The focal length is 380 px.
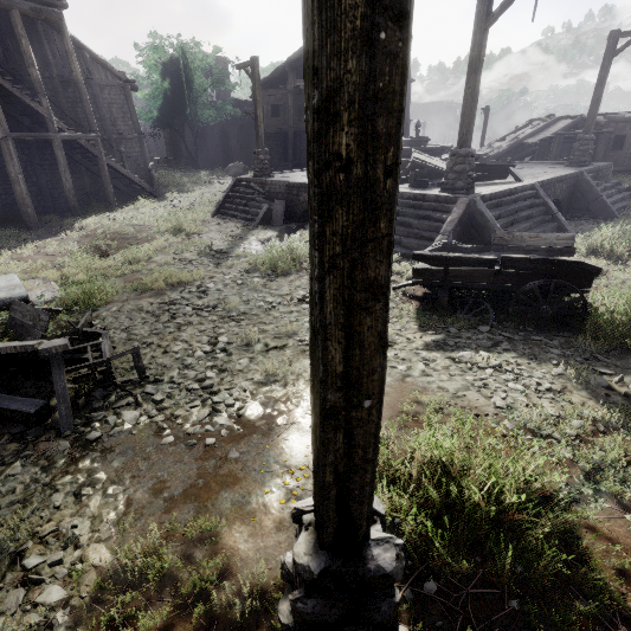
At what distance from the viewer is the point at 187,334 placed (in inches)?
279

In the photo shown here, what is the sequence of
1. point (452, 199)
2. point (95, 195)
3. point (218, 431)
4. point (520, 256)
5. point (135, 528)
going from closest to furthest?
point (135, 528) < point (218, 431) < point (520, 256) < point (452, 199) < point (95, 195)

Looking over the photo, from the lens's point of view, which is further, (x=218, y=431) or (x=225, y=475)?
(x=218, y=431)

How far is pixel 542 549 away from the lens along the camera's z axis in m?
3.37

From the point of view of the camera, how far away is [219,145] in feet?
138

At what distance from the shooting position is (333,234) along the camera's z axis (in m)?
1.33

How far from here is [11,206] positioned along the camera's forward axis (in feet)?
59.6

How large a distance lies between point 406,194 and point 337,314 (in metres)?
11.4

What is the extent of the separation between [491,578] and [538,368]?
3739 mm

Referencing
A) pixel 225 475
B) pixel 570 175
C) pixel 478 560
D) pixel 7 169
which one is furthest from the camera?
pixel 7 169

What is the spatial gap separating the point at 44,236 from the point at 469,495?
19.5 metres

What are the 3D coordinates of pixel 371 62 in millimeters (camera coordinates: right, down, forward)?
(155, -725, 1132)

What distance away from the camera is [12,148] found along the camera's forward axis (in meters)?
16.1

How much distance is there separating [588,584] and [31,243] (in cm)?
1916

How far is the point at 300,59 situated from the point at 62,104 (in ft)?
63.5

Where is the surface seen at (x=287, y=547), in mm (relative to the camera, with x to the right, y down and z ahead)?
(-265, 2103, 3332)

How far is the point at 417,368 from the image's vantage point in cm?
597

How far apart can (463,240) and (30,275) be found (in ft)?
44.5

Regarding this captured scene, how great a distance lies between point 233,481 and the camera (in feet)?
13.1

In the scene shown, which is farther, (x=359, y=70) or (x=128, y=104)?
(x=128, y=104)

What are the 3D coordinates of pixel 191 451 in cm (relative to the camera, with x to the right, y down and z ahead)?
(-150, 163, 438)

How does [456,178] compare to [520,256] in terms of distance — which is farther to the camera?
[456,178]

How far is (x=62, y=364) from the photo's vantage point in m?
4.99
